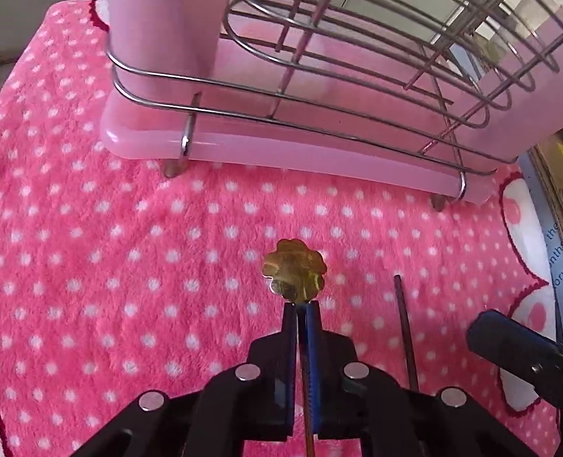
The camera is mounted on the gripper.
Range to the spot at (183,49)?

About 111 mm.

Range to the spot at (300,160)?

About 157 mm.

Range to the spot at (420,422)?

About 62 mm.

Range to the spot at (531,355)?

About 96 mm.

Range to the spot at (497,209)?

About 244 mm.

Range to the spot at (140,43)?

About 102 mm.

